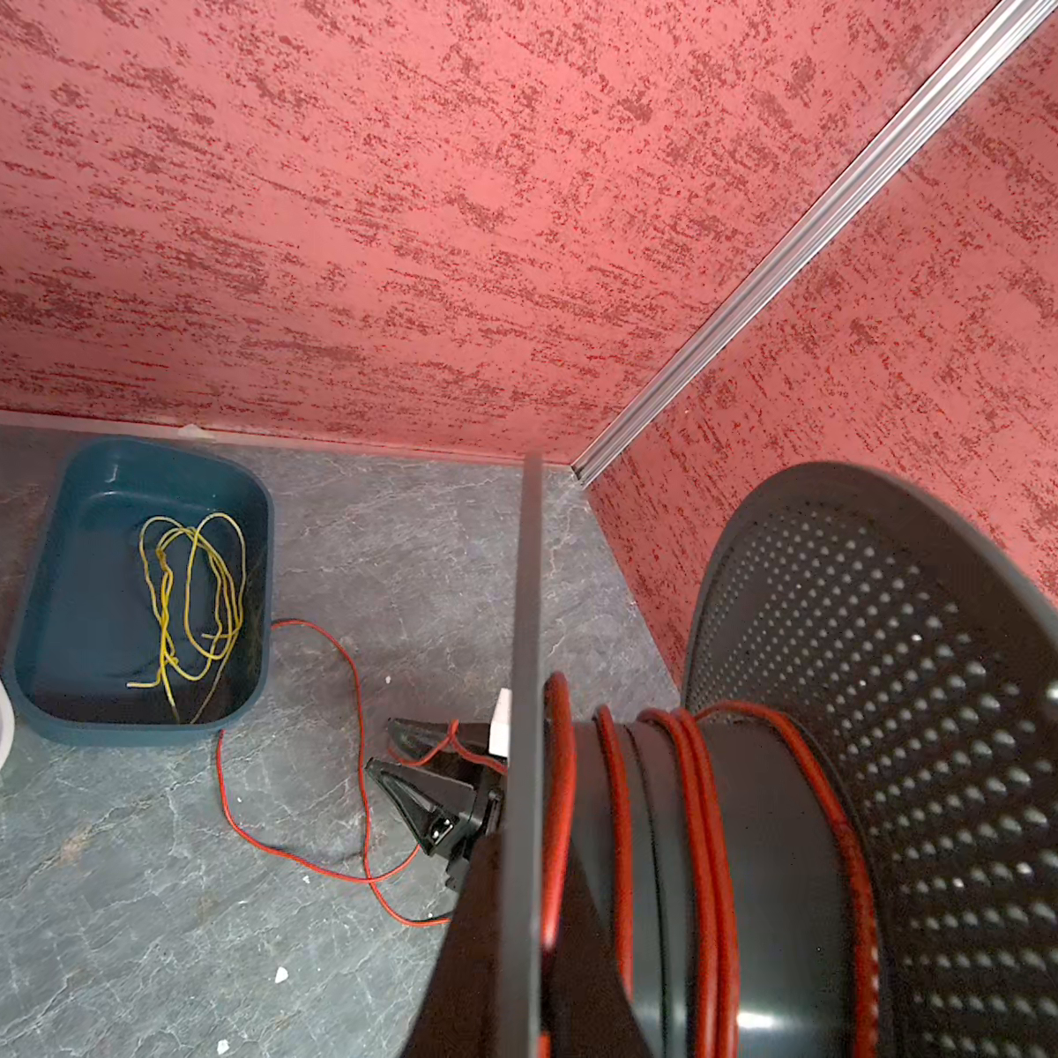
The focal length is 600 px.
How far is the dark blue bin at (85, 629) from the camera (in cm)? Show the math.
Physical size ~ 24.9 cm
Edges: (114, 744), (196, 452)
Apparent size = sqrt((196 - 114)**2 + (744 - 452)**2) = 303 px
Distance = focal length * physical size / apparent size = 600 * 24.9 / 303 = 49.3 cm
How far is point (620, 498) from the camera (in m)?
1.037
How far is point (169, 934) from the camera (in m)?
0.412
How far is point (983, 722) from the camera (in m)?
0.085
